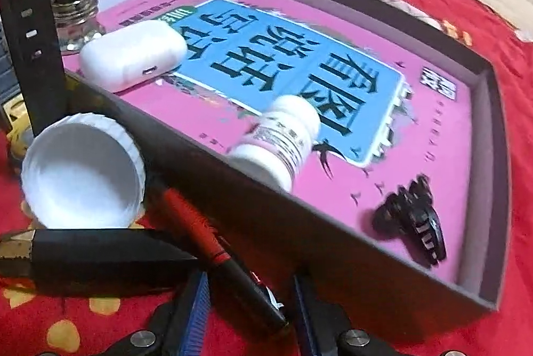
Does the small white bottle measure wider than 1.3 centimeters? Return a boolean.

True

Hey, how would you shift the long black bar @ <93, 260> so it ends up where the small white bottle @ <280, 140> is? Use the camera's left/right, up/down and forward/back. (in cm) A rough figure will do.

6 centimeters right, 4 centimeters up, 1 centimeter forward

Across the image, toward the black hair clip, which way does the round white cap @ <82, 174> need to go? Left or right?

Right

